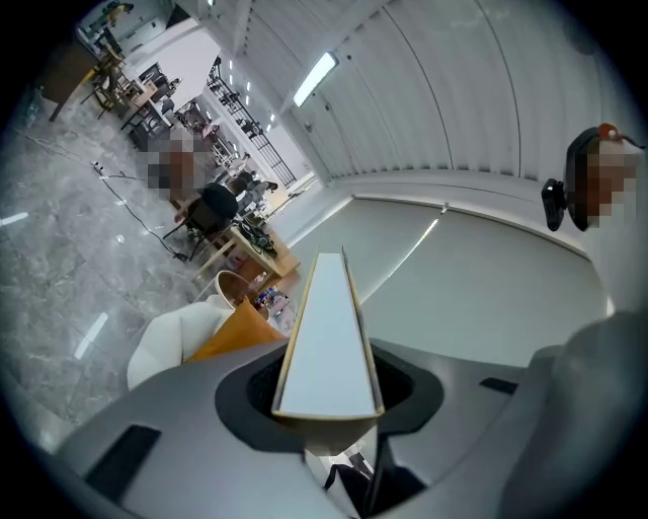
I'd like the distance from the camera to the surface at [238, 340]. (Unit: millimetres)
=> About 620 millimetres.
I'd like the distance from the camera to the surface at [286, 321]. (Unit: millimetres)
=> About 1345 millimetres.
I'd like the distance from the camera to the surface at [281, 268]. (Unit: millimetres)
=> About 1868 millimetres.
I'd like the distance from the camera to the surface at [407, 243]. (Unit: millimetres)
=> About 1373 millimetres.
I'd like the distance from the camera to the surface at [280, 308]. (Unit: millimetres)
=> About 1454 millimetres.
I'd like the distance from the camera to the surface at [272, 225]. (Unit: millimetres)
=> About 3529 millimetres.
